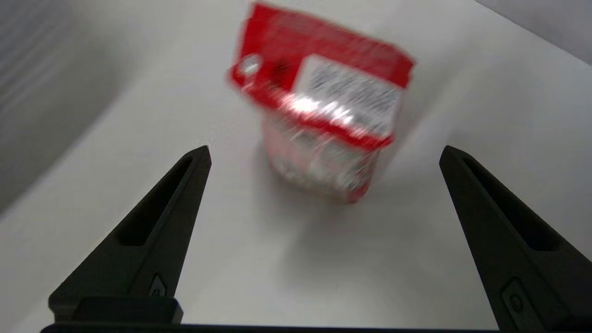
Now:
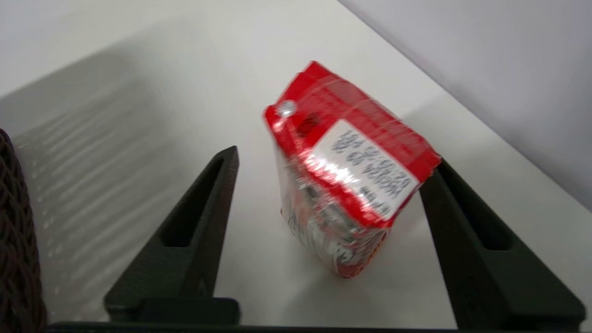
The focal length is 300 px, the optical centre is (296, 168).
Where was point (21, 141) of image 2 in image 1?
out of view
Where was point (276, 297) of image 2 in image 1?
[101, 21]
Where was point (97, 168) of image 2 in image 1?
out of view
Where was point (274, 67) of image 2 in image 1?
out of view
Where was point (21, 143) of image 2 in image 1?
out of view
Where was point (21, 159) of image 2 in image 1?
out of view
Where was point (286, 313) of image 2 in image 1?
[108, 27]
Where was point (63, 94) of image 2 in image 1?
out of view
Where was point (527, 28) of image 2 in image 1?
out of view
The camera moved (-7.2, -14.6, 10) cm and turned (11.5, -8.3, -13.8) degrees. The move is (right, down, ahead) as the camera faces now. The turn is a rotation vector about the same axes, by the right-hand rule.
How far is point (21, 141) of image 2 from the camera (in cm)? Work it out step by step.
Same point in image 1: out of view, so can't triangulate
Depth by eye ≈ 21.4 cm
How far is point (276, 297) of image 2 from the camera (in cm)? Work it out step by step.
Same point in image 1: (101, 21)
Lens distortion: small
With the camera's turn undone = (101, 21) rotated by (-11.5, 8.3, 13.8) degrees = (197, 66)
Parallax in y = 66 - 297 = -231 px
Pixels from centre = 66 - 168 = -102 px
Depth = (focal length × move down - pixels from centre × move ahead) / parallax = (300 × (-14.6) - (-102) × 10) / (-231) = (-4380 - (-1020)) / (-231) = -3360 / (-231) = 14.5 cm
